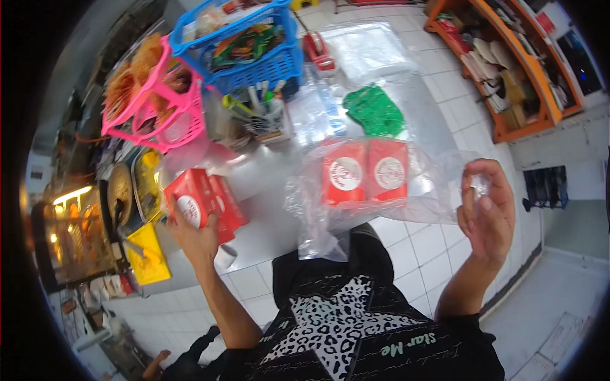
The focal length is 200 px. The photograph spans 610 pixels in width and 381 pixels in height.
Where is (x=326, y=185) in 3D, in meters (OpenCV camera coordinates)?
(0.000, -0.008, 0.476)

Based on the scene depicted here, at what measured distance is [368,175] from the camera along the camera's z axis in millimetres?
499

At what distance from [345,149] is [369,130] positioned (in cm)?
13.4

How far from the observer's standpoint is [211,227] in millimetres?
313

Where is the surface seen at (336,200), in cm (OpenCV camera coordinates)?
(2.4, 2.7, 47.0)

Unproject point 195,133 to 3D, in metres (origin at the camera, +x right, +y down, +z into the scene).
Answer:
(-0.437, -0.184, 0.521)

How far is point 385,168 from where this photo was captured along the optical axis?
1.610 feet

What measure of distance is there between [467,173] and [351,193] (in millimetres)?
317

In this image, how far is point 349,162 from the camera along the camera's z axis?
19.02 inches

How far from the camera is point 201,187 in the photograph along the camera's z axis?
34.4 centimetres

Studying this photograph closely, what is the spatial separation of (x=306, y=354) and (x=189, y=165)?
1.861 ft

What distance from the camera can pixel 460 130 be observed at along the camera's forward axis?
135.2 centimetres

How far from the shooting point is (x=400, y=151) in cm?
49.8

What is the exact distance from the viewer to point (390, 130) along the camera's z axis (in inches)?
21.13

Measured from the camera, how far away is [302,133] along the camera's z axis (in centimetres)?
54.4

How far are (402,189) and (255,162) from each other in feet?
1.920
